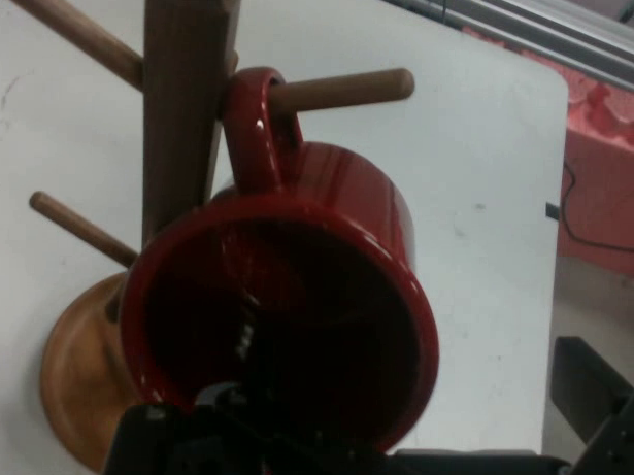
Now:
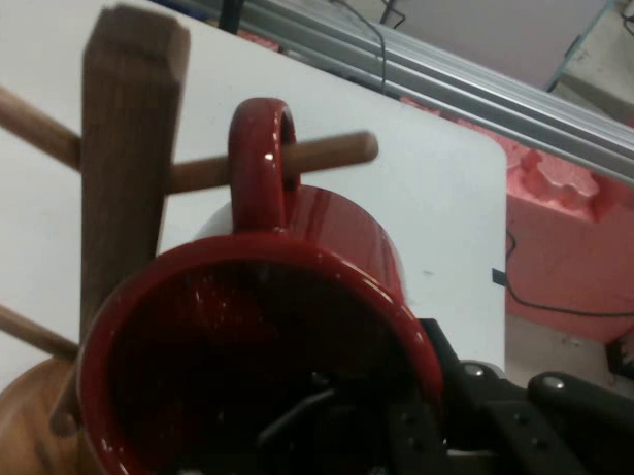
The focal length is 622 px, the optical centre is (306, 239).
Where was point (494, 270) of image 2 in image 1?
[548, 204]
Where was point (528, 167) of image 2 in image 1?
[594, 102]
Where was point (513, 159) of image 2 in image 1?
[579, 93]
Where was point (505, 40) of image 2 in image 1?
out of view
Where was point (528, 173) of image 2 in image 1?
[594, 108]
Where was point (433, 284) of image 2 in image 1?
[483, 218]
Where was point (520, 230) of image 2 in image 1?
[582, 168]
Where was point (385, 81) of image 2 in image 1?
[445, 10]
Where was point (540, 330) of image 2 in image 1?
[598, 271]
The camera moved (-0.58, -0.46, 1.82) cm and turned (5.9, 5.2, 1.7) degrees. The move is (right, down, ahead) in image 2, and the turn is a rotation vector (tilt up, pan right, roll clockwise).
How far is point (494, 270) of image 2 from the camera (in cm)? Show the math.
In image 1: (548, 204)
Lens distortion: small
Without the rotation = (548, 204) rotated by (-5.9, -5.2, -1.7) degrees = (485, 262)
Parallax in x = 485 - 494 = -9 px, too small to triangulate
Estimated depth ≈ 61.2 cm
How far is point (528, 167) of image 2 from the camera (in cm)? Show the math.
In image 1: (594, 102)
Lens distortion: small
Without the rotation = (594, 102) rotated by (-5.9, -5.2, -1.7) degrees = (521, 164)
Parallax in x = 521 - 528 = -7 px, too small to triangulate
Estimated depth ≈ 116.8 cm
